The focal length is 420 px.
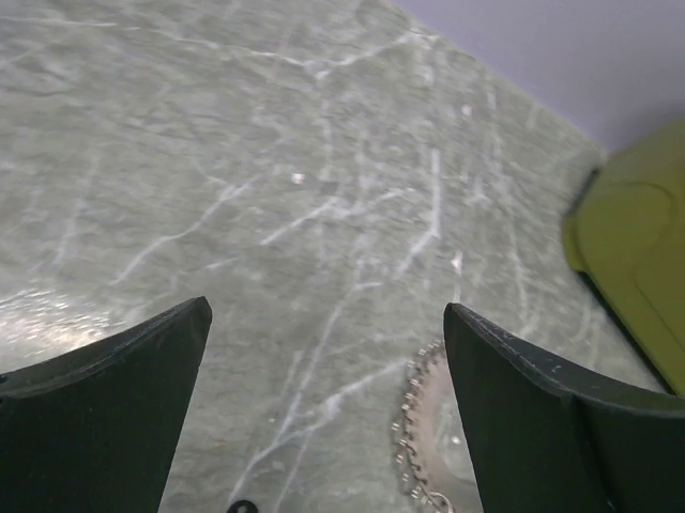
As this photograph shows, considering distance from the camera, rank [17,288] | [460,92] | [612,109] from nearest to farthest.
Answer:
[17,288], [460,92], [612,109]

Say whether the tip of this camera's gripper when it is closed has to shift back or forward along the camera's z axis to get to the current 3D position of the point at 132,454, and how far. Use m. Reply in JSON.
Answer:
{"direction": "back", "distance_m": 0.052}

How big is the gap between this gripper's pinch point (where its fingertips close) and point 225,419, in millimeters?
164

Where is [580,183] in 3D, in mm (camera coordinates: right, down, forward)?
(326, -104, 566)

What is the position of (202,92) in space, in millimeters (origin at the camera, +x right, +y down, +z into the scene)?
(-109, -132, 329)

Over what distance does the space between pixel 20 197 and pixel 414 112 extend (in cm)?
35.4

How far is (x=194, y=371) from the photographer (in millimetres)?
137

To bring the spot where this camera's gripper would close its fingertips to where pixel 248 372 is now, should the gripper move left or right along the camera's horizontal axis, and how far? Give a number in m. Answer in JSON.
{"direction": "left", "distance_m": 0.057}

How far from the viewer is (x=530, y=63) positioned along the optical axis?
0.525 metres

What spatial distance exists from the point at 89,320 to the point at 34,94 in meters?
0.153

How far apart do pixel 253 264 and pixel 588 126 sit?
55.0 centimetres

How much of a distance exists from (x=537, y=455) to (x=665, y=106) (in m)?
0.659

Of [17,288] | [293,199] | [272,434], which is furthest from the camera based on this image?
[293,199]

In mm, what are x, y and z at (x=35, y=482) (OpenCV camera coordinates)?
(-51, 37, 69)

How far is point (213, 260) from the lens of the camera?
11.67 inches

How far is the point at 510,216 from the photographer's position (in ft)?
1.546

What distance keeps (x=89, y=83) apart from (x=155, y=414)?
0.274m

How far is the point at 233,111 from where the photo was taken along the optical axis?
0.338 meters

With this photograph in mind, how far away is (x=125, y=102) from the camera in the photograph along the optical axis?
11.70 inches

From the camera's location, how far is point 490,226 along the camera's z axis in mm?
450

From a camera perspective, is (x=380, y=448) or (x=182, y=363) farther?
(x=380, y=448)

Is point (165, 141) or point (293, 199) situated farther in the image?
point (293, 199)

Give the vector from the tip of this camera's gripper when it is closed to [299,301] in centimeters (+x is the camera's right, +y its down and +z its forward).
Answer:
(-2.6, 1.5, 16.9)

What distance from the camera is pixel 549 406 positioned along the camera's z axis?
7.3cm

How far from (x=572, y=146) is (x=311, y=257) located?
454 mm

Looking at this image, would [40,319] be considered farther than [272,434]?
No

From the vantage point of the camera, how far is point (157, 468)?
0.110 m
